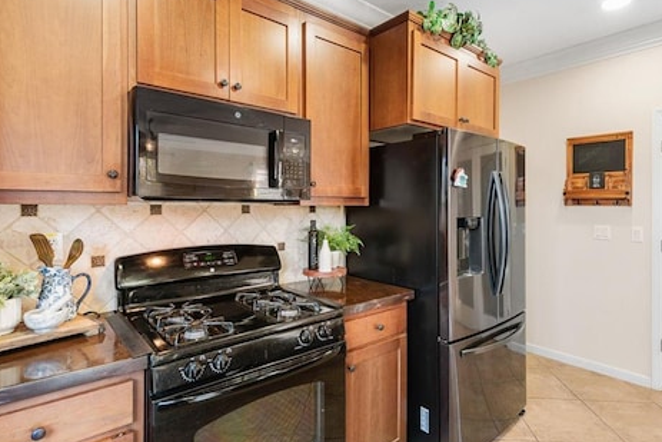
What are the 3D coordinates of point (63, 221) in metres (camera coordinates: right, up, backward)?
(-1.11, 0.00, -1.70)

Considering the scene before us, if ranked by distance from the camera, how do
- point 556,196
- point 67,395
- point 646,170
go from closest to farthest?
point 67,395 < point 646,170 < point 556,196

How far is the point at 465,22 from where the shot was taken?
7.45 ft

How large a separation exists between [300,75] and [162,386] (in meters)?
1.52

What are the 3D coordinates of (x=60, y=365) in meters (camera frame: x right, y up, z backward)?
(-0.77, -0.41, -1.18)

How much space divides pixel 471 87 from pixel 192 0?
168cm

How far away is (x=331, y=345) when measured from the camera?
5.52ft

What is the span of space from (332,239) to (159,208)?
2.93 ft

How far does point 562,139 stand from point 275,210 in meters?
2.63

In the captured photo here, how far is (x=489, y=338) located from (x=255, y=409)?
140 cm

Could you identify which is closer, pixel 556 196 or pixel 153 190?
pixel 153 190

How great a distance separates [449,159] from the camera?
1960 mm

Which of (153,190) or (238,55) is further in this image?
(238,55)

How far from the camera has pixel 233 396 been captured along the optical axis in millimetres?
1388

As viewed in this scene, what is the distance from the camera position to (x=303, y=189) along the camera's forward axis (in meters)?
1.91

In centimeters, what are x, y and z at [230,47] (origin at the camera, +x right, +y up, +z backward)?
(-43, 76, -174)

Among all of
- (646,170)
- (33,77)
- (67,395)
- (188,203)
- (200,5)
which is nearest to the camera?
(67,395)

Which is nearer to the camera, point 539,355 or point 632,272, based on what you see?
point 632,272

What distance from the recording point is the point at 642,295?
288cm

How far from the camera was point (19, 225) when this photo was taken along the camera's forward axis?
1.62 m

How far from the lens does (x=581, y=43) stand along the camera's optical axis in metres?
3.08

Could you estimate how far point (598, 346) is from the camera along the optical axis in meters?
3.14

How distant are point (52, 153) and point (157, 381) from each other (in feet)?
2.78
